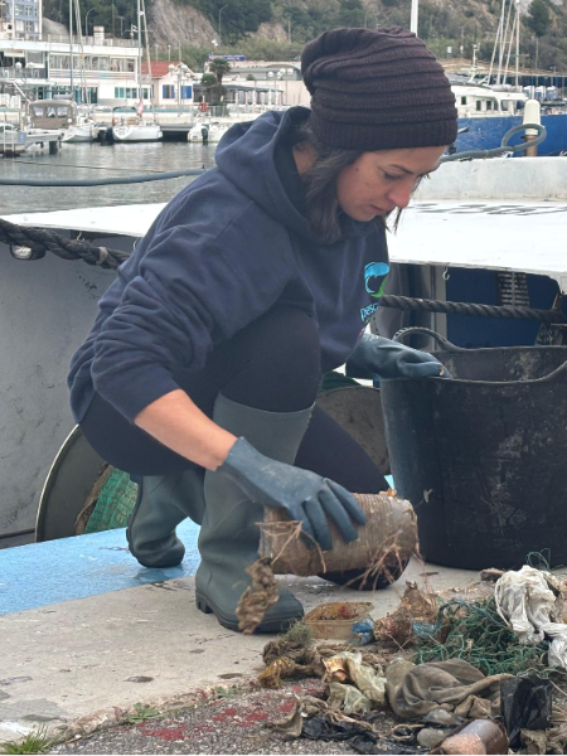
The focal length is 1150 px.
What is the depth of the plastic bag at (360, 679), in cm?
230.3
